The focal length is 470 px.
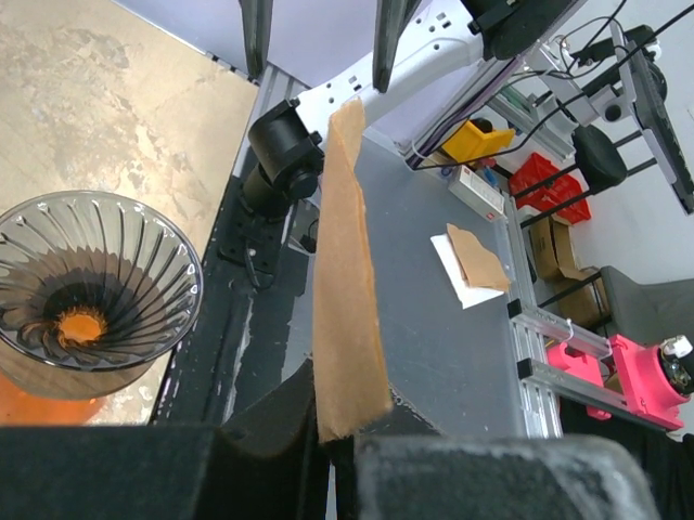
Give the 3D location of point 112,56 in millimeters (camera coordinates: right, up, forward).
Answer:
(-296, 257, 601)

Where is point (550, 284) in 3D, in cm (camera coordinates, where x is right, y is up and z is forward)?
(113.9, -13.6, 254.8)

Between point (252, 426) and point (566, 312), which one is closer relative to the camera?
point (252, 426)

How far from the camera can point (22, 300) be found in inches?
10.08

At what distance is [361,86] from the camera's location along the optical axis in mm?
469

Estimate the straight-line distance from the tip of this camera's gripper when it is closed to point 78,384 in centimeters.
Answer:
20.2

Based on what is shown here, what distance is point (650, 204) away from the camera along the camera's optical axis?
99.09 inches

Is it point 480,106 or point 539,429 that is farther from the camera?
point 480,106

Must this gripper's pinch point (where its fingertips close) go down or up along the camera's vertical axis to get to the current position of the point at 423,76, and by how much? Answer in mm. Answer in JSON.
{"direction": "up", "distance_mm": 210}

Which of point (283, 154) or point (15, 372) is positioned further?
point (283, 154)

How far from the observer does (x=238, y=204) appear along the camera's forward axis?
581 mm

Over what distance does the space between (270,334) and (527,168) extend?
2699mm

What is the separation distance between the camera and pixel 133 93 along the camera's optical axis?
591mm

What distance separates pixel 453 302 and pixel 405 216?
16.2 centimetres

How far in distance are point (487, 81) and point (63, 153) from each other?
588 mm

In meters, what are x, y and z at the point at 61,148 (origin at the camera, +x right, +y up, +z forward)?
(-0.299, 0.116, 0.500)

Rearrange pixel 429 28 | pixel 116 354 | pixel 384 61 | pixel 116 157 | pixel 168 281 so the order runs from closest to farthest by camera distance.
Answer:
pixel 384 61 → pixel 116 354 → pixel 168 281 → pixel 429 28 → pixel 116 157

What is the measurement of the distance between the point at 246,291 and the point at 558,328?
0.576m

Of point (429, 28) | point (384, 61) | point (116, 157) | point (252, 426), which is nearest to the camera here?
point (252, 426)

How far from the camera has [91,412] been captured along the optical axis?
39.3cm

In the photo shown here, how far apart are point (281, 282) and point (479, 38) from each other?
0.338m

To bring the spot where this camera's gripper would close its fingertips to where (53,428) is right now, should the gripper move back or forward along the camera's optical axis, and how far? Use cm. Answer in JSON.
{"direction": "back", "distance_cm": 11.3}

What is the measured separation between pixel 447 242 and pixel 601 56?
37.0 cm

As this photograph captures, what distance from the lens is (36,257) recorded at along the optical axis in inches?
10.53

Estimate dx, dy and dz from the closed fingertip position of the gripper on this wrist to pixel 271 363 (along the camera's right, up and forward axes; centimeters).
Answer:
(-7.9, -8.4, 35.1)

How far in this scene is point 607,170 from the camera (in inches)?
72.44

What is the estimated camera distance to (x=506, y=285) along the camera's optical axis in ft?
2.590
